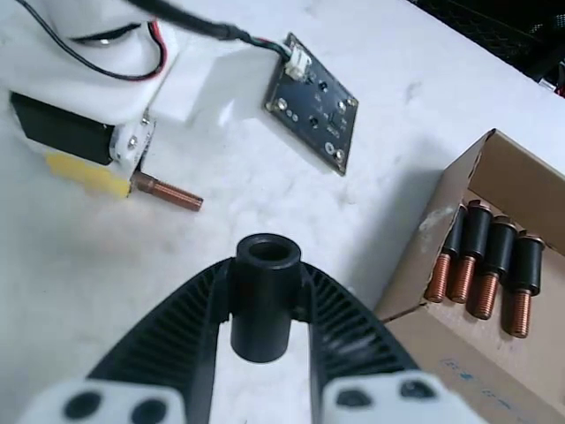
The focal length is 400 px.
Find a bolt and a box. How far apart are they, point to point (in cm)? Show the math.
Bolt: at (478, 221), depth ≈ 25.9 cm
Box: at (508, 377), depth ≈ 18.4 cm
Offset across the image ≈ 7.2 cm
Depth offset = 25.9 − 18.4 = 7.5 cm
Straight-line distance = √(offset across the image² + depth offset²) = √(7.2² + 7.5²) = 10.4 cm
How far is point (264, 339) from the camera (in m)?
0.124
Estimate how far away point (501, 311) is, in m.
0.253
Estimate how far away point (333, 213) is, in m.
0.252
